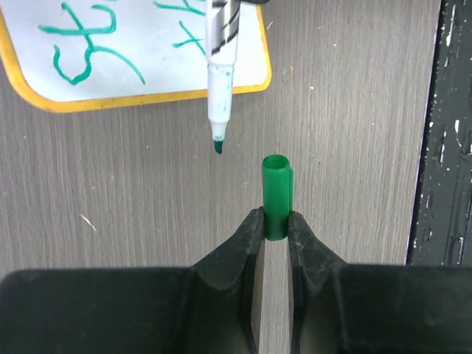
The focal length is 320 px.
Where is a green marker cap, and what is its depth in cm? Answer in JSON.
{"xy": [276, 165], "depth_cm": 12.4}
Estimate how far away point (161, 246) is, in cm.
37.1
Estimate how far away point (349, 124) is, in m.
0.351
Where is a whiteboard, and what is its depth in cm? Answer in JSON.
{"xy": [96, 54], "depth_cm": 19.1}
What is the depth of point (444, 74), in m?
0.343
